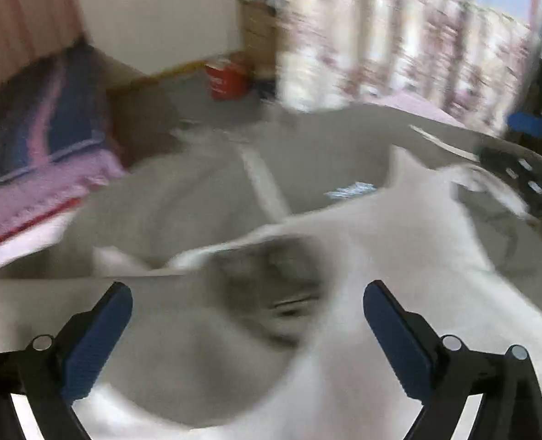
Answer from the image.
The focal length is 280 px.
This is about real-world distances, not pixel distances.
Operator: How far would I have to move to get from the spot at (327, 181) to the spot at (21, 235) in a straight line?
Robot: roughly 44.4cm
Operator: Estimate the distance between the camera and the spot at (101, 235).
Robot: roughly 27.2cm
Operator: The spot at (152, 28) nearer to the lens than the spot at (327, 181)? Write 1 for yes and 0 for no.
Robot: 0
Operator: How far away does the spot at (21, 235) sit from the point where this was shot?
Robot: roughly 30.1cm
